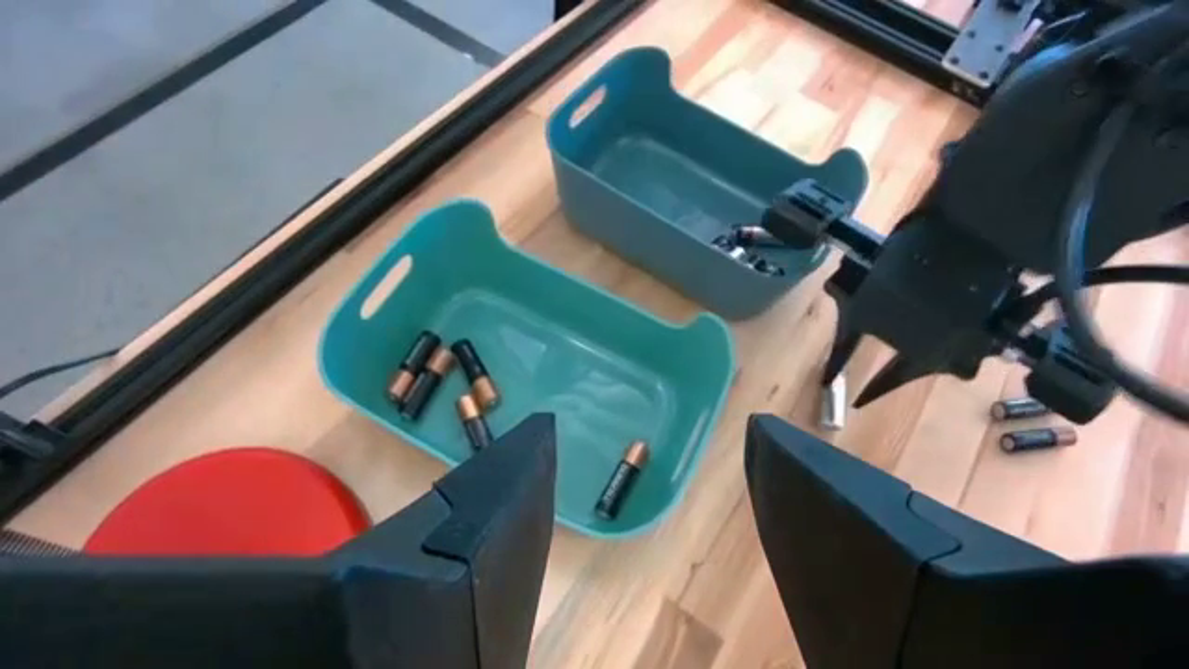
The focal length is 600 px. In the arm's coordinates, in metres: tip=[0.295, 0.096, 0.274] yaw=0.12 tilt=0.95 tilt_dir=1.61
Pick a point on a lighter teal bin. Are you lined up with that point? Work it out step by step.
Lighter teal bin: at (587, 361)
Where the gripper would land, going straight down: (571, 646)
Gap right in the picture ~ 0.005 m
Gap up in the picture ~ 0.171 m
Picture right, in the arm's axes = (cos(yaw), sin(yaw)) = (cos(0.12), sin(0.12)) = (0.993, 0.120)
Picture up, in the arm's axes = (-sin(yaw), cos(yaw)) = (-0.120, 0.993)
Move = gap right * picture right + gap up * picture up = 0.005 * (0.993, 0.120) + 0.171 * (-0.120, 0.993) = (-0.016, 0.170) m
Target = tip + move = (0.295, 0.096) + (-0.016, 0.170) = (0.279, 0.266) m
Distance to move = sqrt((-0.016)**2 + 0.170**2) = 0.171 m
Lined up (within 0.02 m)? 0.171 >= 0.02, so no
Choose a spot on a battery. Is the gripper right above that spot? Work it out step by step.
Battery: at (1026, 439)
Where the gripper would land, going straight down: (571, 646)
Gap right in the picture ~ 0.310 m
Gap up in the picture ~ 0.128 m
Picture right, in the arm's axes = (cos(yaw), sin(yaw)) = (cos(0.12), sin(0.12)) = (0.993, 0.120)
Picture up, in the arm's axes = (-sin(yaw), cos(yaw)) = (-0.120, 0.993)
Move = gap right * picture right + gap up * picture up = 0.310 * (0.993, 0.120) + 0.128 * (-0.120, 0.993) = (0.292, 0.164) m
Target = tip + move = (0.295, 0.096) + (0.292, 0.164) = (0.587, 0.260) m
Distance to move = sqrt(0.292**2 + 0.164**2) = 0.335 m
Lined up (within 0.02 m)? 0.335 >= 0.02, so no
